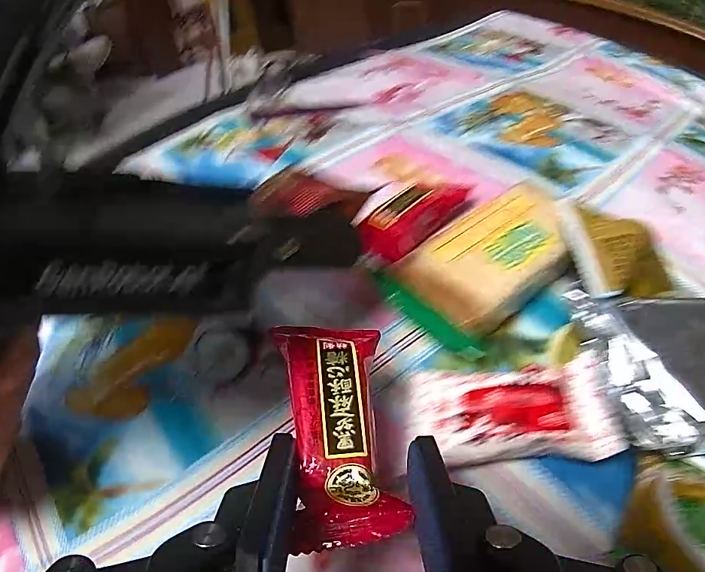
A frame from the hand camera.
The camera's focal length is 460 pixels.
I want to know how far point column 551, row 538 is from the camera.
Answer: Estimated at 11.7 cm.
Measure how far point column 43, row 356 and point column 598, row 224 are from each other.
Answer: Estimated: 26.1 cm.
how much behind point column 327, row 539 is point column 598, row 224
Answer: The gap is 5.8 cm.
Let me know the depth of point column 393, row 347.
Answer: It's about 17.8 cm away.
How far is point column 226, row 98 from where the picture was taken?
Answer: That's 40.2 cm.
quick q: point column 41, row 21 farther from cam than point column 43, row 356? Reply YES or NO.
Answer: NO
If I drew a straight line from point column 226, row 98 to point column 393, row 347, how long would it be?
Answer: Approximately 33.0 cm.
